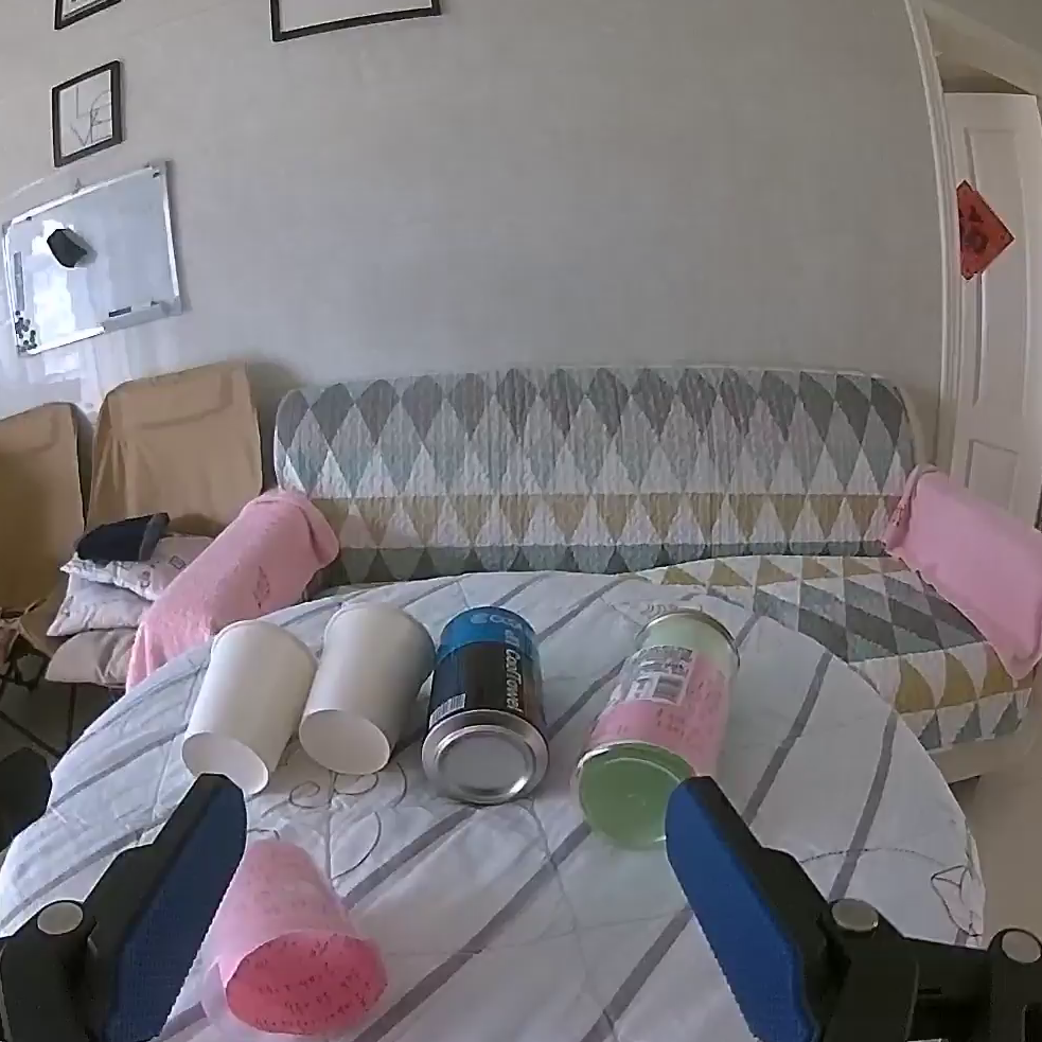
1. The gripper's maximum opening is 0.1m. Is the white paper cup at (378, 652) narrow enough to go between the fingers?
(A) No
(B) Yes
(B)
2. To reach the white paper cup at (378, 652), which is stationary, would the pink cup at (290, 958) move closer to the camera or farther from the camera?
(A) closer
(B) farther
(B)
3. How should the white paper cup at (378, 652) be displaced, using the camera's left/right, up/down and forward/back directions, so that it sits where the blue can at (484, 748) is?
(A) right by 0.057m, up by 0.044m, back by 0.059m
(B) left by 0.057m, up by 0.044m, back by 0.059m
(C) right by 0.057m, down by 0.044m, back by 0.059m
(D) left by 0.057m, down by 0.044m, back by 0.059m
(C)
